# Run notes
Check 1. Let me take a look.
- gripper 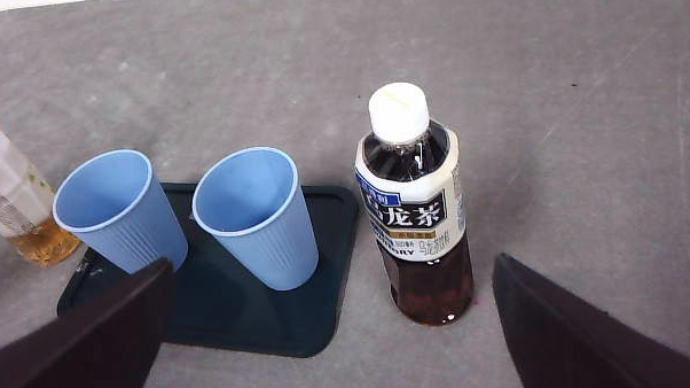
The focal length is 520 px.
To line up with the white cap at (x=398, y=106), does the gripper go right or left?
right
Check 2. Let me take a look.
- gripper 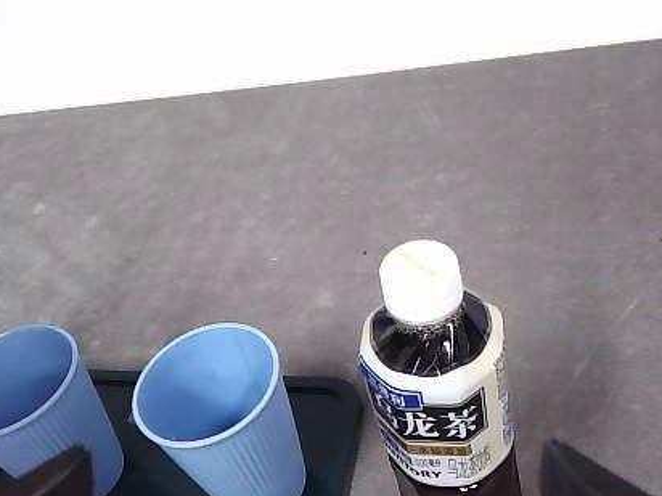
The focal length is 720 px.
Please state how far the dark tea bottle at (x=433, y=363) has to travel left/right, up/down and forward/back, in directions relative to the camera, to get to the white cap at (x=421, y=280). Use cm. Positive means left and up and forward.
(0.6, 3.2, -1.1)
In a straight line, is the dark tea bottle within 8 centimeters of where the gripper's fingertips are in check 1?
No.
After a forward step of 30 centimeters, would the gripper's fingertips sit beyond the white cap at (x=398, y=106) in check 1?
Yes.
